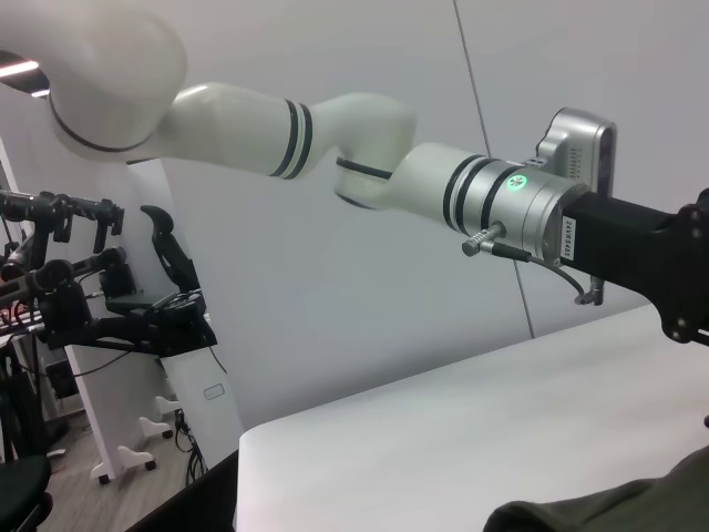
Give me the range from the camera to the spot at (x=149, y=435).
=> ~4.327m.
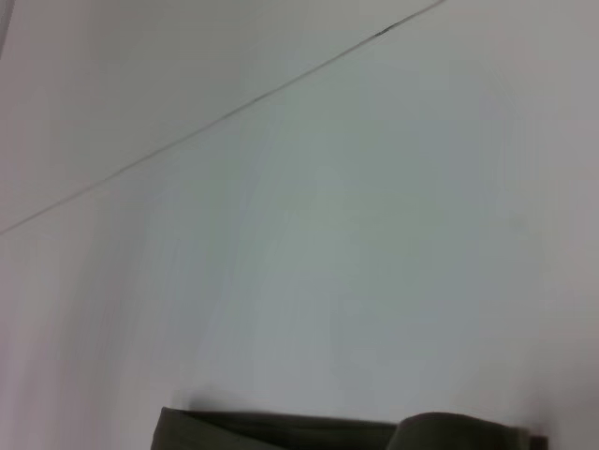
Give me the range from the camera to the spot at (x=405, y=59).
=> ~0.331m.
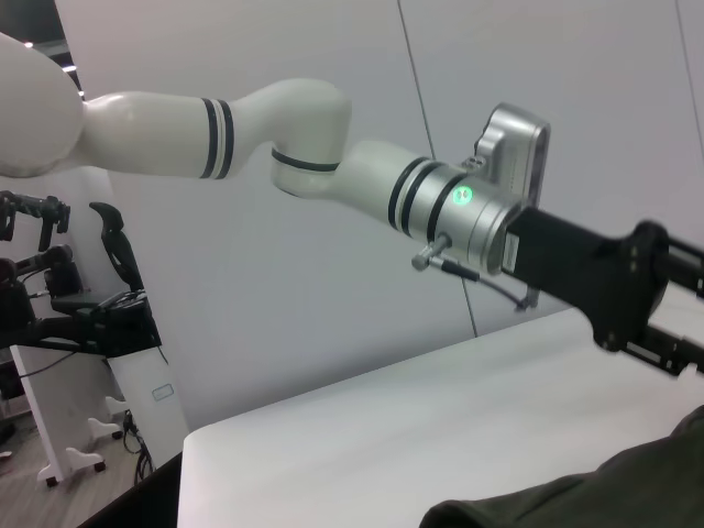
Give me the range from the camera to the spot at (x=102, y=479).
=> ~3.530m.
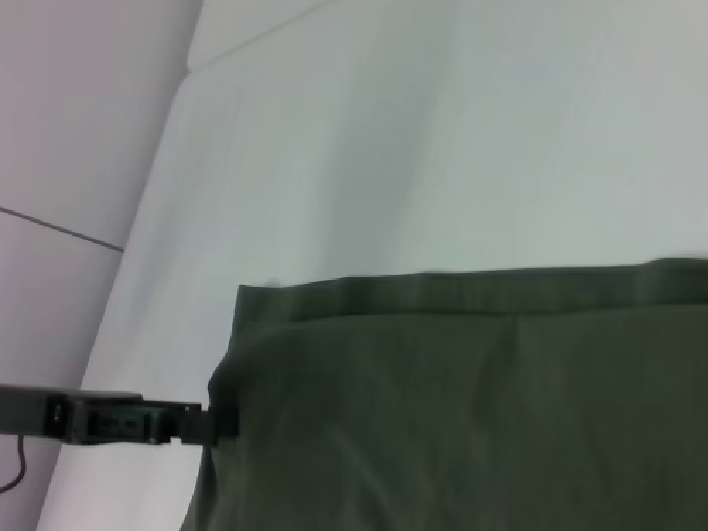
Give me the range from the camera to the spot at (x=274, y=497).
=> ~0.493m.
